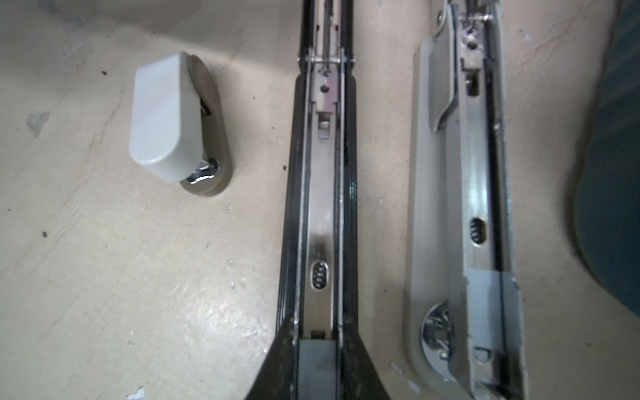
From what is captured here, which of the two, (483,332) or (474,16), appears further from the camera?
(474,16)

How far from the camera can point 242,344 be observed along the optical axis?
0.378 ft

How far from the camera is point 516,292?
7.8 centimetres

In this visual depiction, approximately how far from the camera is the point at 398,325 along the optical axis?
4.30 inches

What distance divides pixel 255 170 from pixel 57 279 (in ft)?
0.41

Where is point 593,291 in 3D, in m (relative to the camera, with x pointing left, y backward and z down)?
(-0.115, -0.103, 0.036)

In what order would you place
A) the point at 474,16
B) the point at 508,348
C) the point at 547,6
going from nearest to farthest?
1. the point at 508,348
2. the point at 474,16
3. the point at 547,6

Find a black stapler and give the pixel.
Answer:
[324,187]

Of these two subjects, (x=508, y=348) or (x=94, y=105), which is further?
(x=94, y=105)

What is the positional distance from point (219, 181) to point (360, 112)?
0.08m

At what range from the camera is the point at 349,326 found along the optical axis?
86 mm

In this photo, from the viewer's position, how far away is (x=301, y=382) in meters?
0.08

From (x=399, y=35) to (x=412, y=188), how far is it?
8.2 centimetres

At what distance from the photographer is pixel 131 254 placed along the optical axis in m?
0.13

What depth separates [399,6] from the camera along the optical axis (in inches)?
5.30

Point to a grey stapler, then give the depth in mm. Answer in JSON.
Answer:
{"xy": [471, 205], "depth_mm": 88}

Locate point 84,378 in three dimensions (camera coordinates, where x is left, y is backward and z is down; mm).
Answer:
(118, -121, 84)

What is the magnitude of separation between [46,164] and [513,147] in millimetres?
262

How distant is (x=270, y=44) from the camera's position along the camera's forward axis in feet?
0.46

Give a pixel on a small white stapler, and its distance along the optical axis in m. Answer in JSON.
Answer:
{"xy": [165, 119], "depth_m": 0.096}
